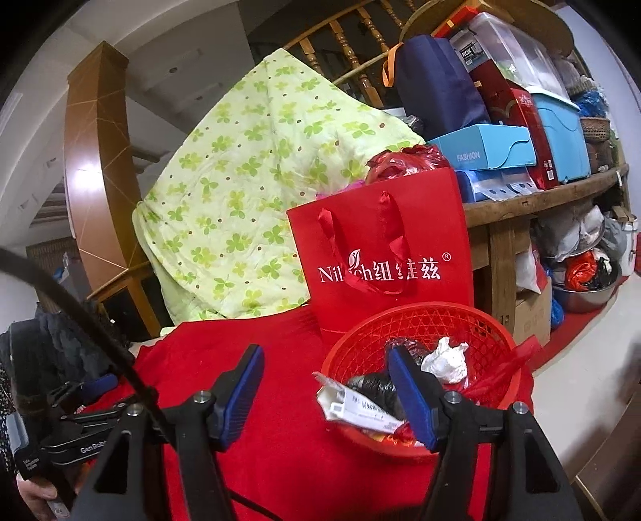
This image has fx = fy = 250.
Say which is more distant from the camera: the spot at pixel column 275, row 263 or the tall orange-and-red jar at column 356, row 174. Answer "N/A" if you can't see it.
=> N/A
Depth to the red basket at column 425, row 321, please. Use centimeters. Answer "N/A" if you can't see it.
=> 36.1 centimeters
